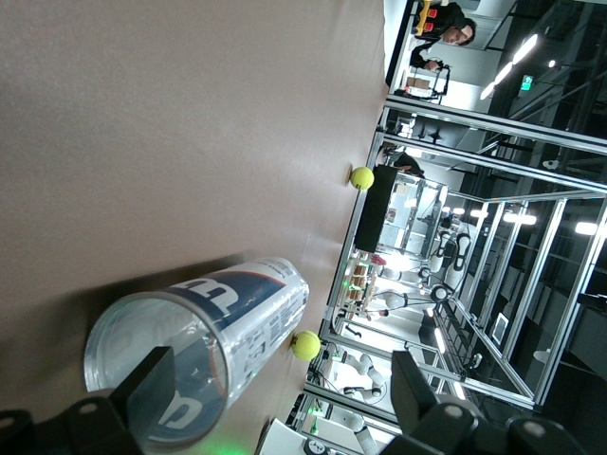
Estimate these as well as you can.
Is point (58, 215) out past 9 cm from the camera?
yes
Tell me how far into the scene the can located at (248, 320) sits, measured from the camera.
Somewhere near 20.5 cm.
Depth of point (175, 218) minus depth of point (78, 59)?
About 9.3 cm.
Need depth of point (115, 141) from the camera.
About 15.8 cm from the camera.
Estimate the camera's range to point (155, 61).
Roughly 16.8 cm from the viewpoint.
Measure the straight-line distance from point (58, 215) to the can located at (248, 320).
~10.7 cm
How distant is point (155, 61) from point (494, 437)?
19.4 cm
